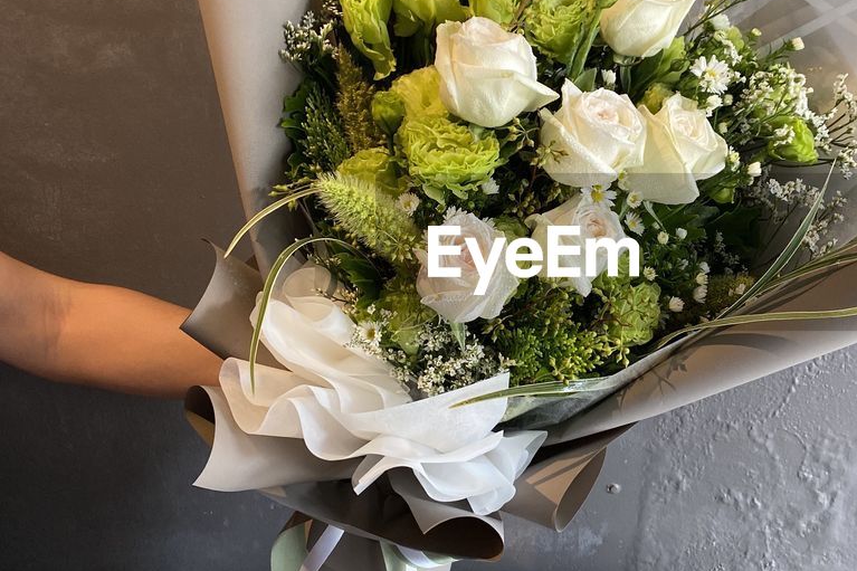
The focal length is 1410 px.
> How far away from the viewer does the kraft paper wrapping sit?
31.0 in
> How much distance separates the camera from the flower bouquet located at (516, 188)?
30.5 in
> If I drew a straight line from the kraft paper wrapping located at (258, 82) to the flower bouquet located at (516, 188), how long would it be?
6.2 in
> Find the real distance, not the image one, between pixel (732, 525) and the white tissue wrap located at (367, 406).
19.7 in
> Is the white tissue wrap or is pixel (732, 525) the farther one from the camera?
pixel (732, 525)
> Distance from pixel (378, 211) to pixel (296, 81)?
4.6 in
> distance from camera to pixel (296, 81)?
31.8 in
